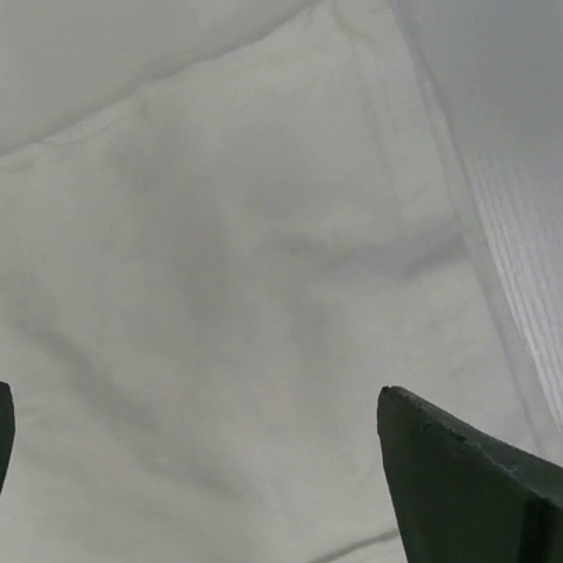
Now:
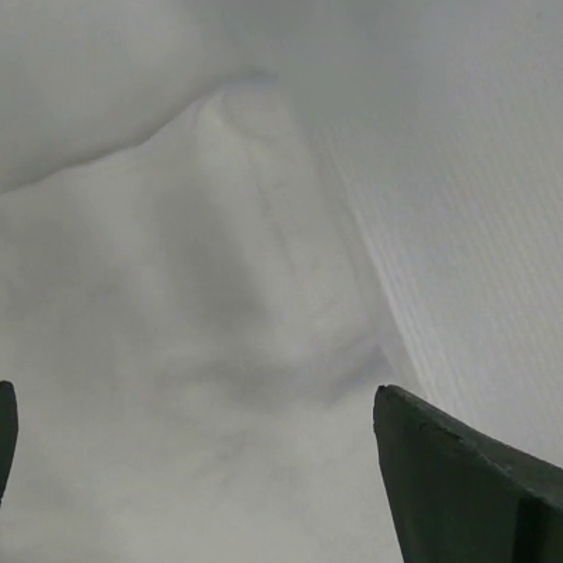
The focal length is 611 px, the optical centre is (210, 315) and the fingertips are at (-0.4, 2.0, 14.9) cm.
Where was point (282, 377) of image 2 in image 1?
[365, 257]
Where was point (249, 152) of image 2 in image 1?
[355, 50]
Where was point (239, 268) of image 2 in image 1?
[337, 156]
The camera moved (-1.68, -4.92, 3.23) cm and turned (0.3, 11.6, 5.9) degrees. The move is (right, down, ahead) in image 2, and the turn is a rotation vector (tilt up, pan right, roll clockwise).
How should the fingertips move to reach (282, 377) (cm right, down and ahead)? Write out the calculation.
Match in image 1: (365, 257)
Lens distortion: small
Without the rotation = (365, 257) rotated by (-0.3, -11.6, -5.9) degrees = (232, 253)
Parallax in y = 253 - 377 = -124 px
Pixels from centre = 253 - 315 = -62 px
Depth = (focal length × move down - pixels from centre × move ahead) / parallax = (611 × (-4.92) - (-62) × 3.23) / (-124) = (-3006.12 - (-200.26)) / (-124) = -2805.86 / (-124) = 22.6 cm
Right of the camera = (x - centre x) × depth / focal length = (282 - 210) × 22.6 / 611 = 2.7 cm
Down from the camera = (y - centre y) × depth / focal length = (377 - 315) × 22.6 / 611 = 2.3 cm
Offset = (right, down, depth) - fingertips = (2.7, 2.3, 22.6) - (-0.4, 2.0, 14.9) = (3.1, 0.3, 7.7) cm
Between the fingers? no
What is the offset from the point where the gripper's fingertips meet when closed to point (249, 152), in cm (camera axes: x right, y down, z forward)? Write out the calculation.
Match in image 1: (355, 50)
Lens distortion: small
Without the rotation = (355, 50) rotated by (-0.3, -11.6, -5.9) degrees = (202, 53)
Parallax in y = 53 - 152 = -99 px
Pixels from centre = 53 - 315 = -262 px
Depth = (focal length × move down - pixels from centre × move ahead) / parallax = (611 × (-4.92) - (-262) × 3.23) / (-99) = (-3006.12 - (-846.26)) / (-99) = -2159.86 / (-99) = 21.8 cm
Right of the camera = (x - centre x) × depth / focal length = (249 - 210) × 21.8 / 611 = 1.4 cm
Down from the camera = (y - centre y) × depth / focal length = (152 - 315) × 21.8 / 611 = -5.8 cm
Offset = (right, down, depth) - fingertips = (1.4, -5.8, 21.8) - (-0.4, 2.0, 14.9) = (1.8, -7.8, 6.9) cm
Between the fingers? no
